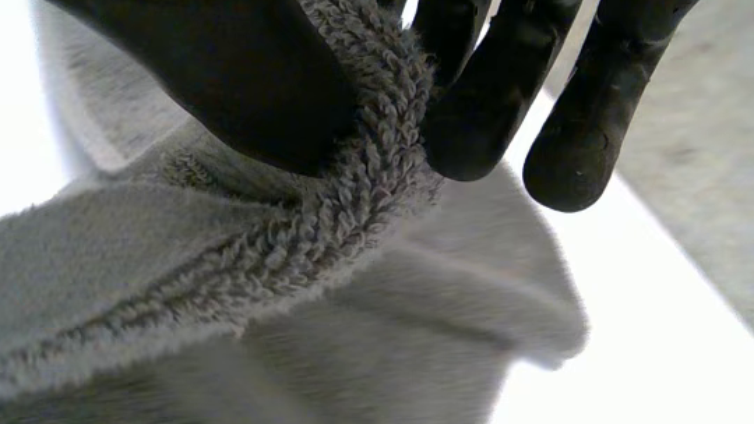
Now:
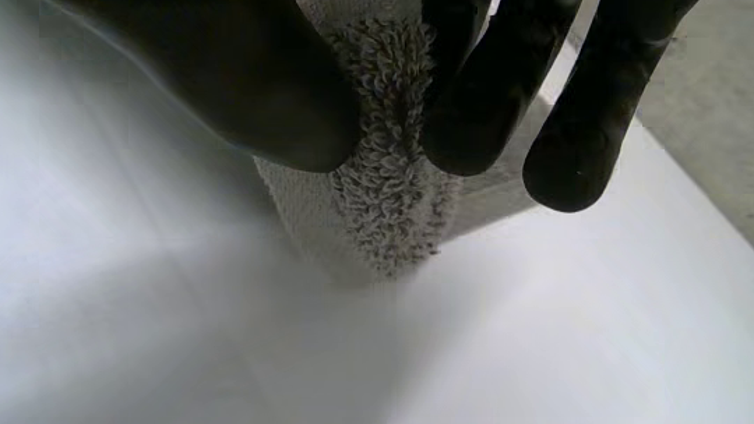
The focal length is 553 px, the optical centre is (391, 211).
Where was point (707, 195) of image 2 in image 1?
[715, 288]
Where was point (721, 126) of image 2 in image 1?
[727, 228]
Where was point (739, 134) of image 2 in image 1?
[743, 237]
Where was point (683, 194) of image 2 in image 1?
[696, 289]
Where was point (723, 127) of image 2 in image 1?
[730, 230]
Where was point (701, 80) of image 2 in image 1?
[710, 187]
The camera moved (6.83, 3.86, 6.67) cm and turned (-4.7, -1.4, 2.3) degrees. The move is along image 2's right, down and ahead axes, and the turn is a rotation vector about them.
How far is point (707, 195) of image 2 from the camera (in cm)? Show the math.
In image 1: (715, 288)
Lens distortion: small
Without the rotation = (715, 288) rotated by (4.7, 1.4, -2.3) degrees = (733, 230)
Parallax in y = 230 - 195 = 35 px
Pixels from centre = 230 - 211 = 19 px
Depth = (focal length × move down - pixels from centre × move ahead) / parallax = (553 × 3.86 - 19 × 6.67) / 35 = (2134.58 - 126.73) / 35 = 2007.85 / 35 = 57.4 cm
